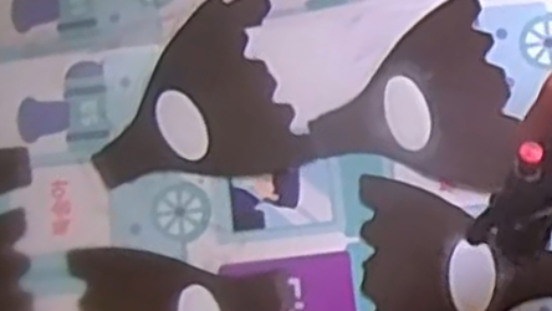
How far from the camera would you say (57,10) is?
2.150ft

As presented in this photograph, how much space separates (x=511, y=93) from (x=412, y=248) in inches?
4.68

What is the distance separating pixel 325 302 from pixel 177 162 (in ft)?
0.43

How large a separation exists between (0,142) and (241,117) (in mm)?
159

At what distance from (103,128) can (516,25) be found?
280 mm

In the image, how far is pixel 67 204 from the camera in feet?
1.98

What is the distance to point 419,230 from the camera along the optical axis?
0.59 m

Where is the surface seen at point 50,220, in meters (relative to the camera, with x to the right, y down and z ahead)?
(-0.146, 0.042, 0.599)

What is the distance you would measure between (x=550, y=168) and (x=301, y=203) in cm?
19.9

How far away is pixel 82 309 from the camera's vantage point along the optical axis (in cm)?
58.9

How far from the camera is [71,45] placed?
0.65m

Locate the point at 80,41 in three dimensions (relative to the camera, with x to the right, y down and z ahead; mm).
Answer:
(-136, -79, 647)

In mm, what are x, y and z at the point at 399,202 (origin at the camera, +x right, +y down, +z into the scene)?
(80, 30, 589)

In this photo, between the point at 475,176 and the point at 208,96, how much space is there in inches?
7.18

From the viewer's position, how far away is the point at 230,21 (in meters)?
0.62

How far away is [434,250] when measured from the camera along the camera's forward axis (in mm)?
583

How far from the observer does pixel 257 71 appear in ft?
2.00

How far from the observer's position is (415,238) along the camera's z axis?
585 millimetres
